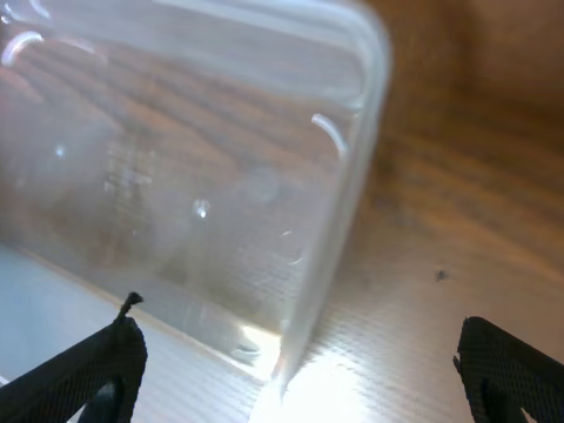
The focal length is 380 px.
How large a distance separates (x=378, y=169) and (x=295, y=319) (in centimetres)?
9.5

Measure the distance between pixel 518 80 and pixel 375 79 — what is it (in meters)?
0.069

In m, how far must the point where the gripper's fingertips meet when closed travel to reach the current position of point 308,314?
0.121

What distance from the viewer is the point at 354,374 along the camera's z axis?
205 mm

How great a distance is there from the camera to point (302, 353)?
0.215 meters

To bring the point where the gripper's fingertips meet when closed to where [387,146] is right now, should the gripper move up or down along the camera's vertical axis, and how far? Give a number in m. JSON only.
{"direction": "up", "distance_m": 0.069}

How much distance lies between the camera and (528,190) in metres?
0.176

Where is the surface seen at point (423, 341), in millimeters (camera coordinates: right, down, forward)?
(73, 67, 193)

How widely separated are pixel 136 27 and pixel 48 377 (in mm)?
246

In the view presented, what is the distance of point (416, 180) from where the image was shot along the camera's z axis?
0.636 feet

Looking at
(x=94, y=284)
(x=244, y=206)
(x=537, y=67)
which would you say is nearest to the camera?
(x=537, y=67)

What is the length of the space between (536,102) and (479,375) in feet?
0.491

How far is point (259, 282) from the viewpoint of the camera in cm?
22.4

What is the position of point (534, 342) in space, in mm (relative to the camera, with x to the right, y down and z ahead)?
(120, 63, 176)

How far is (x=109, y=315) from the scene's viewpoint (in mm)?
261

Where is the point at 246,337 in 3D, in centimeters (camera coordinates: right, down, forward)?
(-2.1, 7.5, 22.7)

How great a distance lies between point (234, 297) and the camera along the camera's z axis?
229 mm

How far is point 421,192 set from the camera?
7.61 inches

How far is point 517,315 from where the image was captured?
0.584 feet

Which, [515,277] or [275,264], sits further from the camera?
[275,264]

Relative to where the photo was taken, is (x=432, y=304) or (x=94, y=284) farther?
(x=94, y=284)

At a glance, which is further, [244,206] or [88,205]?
[88,205]

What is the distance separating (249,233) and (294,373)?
0.084 meters

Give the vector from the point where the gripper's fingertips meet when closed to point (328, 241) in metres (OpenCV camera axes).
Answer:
(0.022, -0.018, 0.115)

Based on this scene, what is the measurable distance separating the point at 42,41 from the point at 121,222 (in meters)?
0.148

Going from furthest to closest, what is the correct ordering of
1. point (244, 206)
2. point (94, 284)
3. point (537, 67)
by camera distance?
point (94, 284) → point (244, 206) → point (537, 67)

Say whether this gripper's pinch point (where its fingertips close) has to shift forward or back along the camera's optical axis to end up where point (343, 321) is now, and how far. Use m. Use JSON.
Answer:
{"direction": "forward", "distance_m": 0.112}
